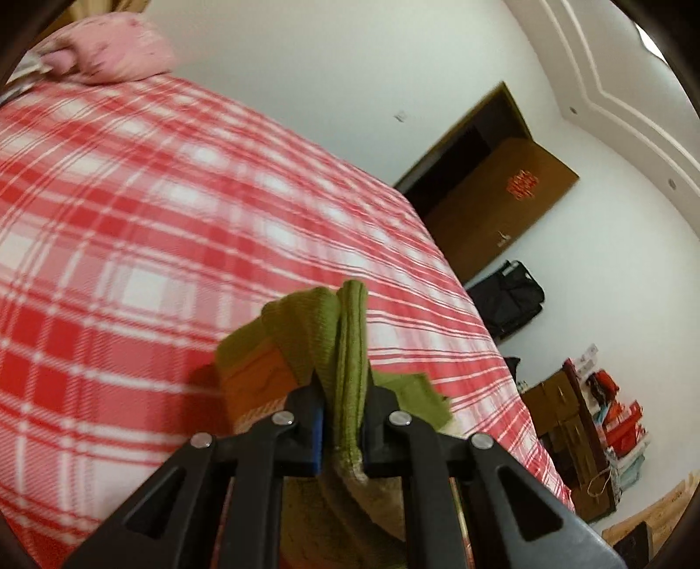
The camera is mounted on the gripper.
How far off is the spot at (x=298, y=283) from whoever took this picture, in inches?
13.7 in

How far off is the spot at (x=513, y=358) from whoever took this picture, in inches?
71.1 in

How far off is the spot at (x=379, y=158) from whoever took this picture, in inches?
81.1 in

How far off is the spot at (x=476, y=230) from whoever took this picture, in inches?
95.7 in

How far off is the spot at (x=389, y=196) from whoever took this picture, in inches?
46.9 in

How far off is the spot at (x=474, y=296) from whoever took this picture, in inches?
88.2 in

